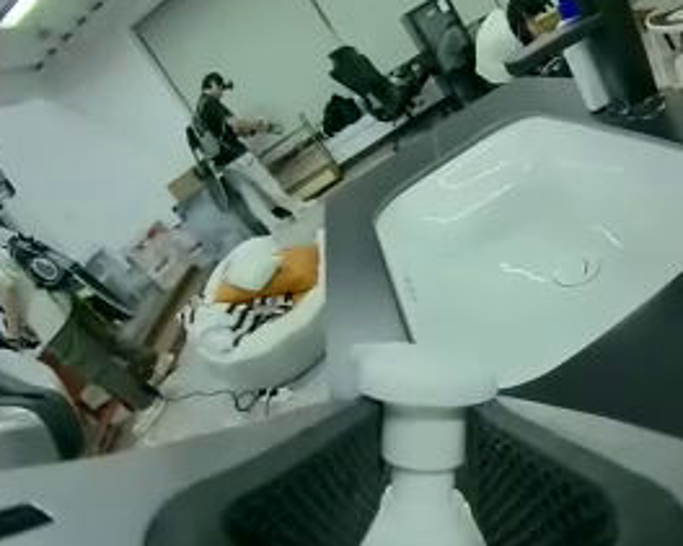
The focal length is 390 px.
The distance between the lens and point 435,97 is 367cm.
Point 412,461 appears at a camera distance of 11cm.
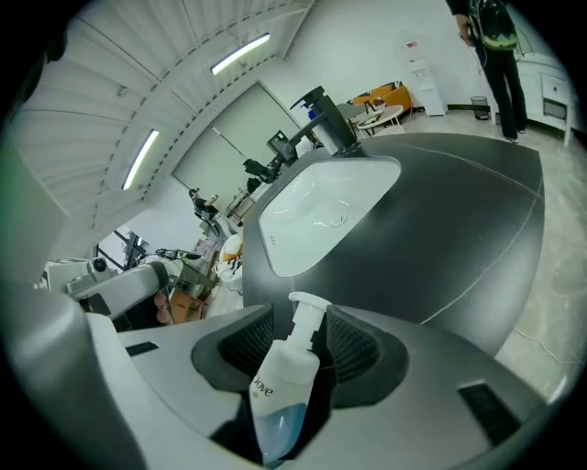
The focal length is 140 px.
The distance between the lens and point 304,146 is 228cm.
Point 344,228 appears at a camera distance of 40cm.
